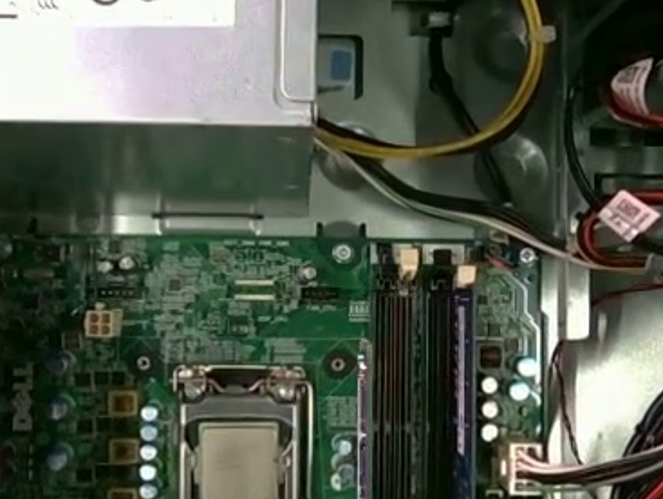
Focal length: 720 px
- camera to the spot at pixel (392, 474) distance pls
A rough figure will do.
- I'd estimate 0.27 m.
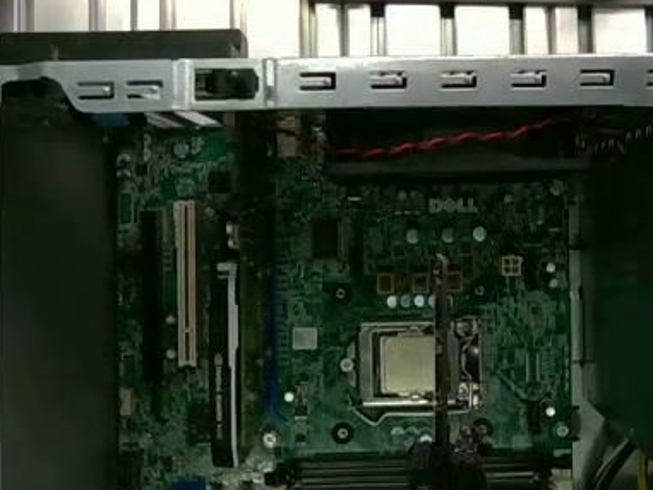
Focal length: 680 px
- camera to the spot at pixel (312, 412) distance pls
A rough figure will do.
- I'd estimate 0.37 m.
